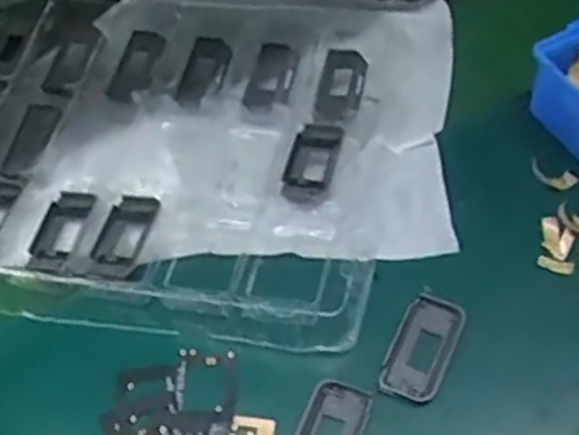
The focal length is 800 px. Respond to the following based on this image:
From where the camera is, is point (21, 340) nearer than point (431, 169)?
Yes

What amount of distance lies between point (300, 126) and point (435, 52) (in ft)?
0.48

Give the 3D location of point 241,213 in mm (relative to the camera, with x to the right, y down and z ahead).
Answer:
(-35, -2, 601)

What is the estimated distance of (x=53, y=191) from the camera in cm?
62.6

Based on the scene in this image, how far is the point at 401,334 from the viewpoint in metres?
0.53

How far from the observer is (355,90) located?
0.67 metres

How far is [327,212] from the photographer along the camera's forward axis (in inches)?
23.13

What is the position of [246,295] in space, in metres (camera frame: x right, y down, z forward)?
(-0.029, 0.052, 0.538)

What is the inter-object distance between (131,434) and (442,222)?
10.33 inches

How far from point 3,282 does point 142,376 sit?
0.419 feet

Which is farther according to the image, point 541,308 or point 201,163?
point 201,163

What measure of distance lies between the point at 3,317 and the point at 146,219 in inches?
4.92

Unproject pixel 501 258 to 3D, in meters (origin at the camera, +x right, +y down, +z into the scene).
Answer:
(0.150, 0.030, 0.569)

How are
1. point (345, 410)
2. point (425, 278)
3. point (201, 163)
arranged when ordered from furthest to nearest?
point (201, 163)
point (425, 278)
point (345, 410)

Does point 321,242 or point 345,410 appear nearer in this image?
point 345,410

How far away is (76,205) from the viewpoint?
0.62 metres

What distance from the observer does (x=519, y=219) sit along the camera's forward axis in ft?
1.92

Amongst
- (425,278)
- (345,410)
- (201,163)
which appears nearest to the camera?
(345,410)

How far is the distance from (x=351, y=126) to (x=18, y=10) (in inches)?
13.05

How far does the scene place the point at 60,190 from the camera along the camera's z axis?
63.0 cm

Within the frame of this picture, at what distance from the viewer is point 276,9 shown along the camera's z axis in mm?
736

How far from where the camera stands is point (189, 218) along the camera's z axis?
0.62m

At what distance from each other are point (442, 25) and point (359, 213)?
0.735 ft
